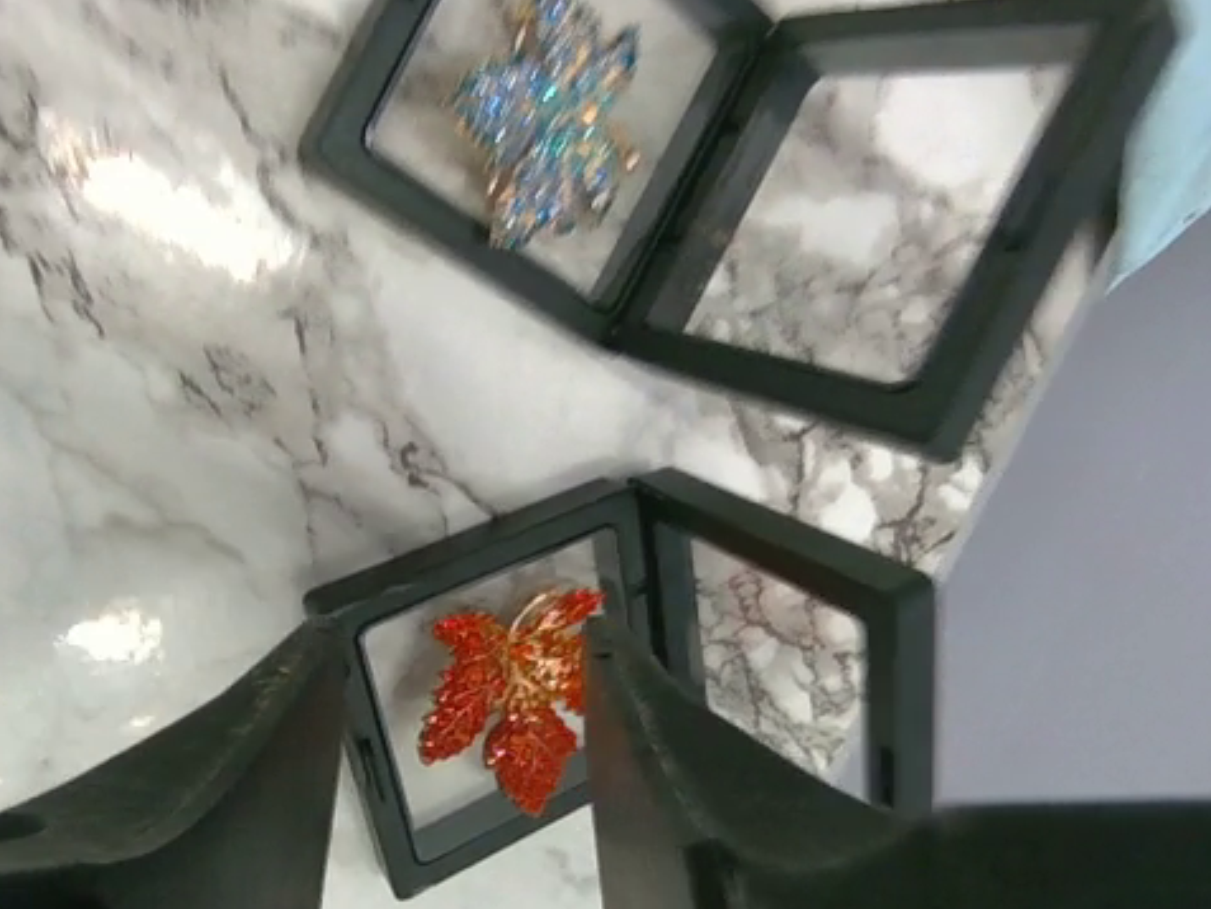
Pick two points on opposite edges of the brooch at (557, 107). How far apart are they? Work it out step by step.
Real span ≈ 3.4 cm
Endpoints: (490, 215), (600, 41)
Span in the image = √((600 − 490)² + (215 − 41)²) = 206 px
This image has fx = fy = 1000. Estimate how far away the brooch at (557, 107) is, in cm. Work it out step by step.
Distance from the camera = focal length × real span / span in the image = 1000 × 3.4 / 206 = 16.5 cm
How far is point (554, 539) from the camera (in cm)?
19.6
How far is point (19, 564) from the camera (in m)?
0.158
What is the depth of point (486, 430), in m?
0.191
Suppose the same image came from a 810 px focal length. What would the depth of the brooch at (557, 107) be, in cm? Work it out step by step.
Distance from the camera = focal length × real span / span in the image = 810 × 3.4 / 206 = 13.4 cm
